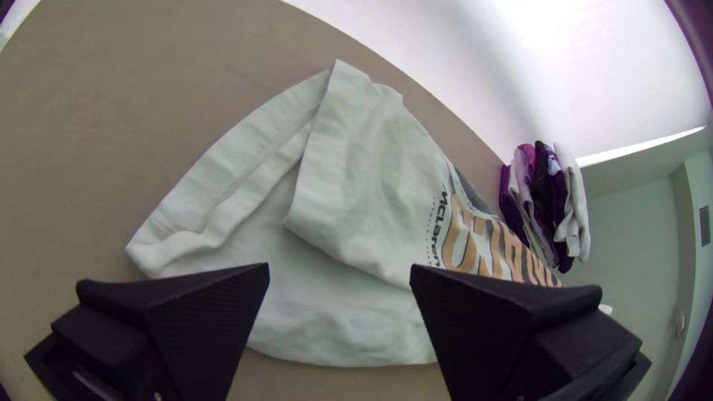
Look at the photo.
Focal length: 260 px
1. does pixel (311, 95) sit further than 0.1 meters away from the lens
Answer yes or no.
yes
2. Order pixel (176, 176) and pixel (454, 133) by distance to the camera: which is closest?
pixel (176, 176)
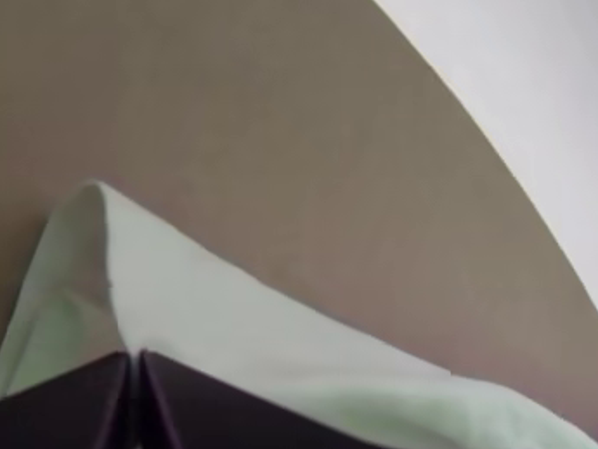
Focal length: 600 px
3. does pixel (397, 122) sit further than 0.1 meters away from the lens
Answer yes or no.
yes
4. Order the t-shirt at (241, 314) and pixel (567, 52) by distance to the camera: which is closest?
the t-shirt at (241, 314)
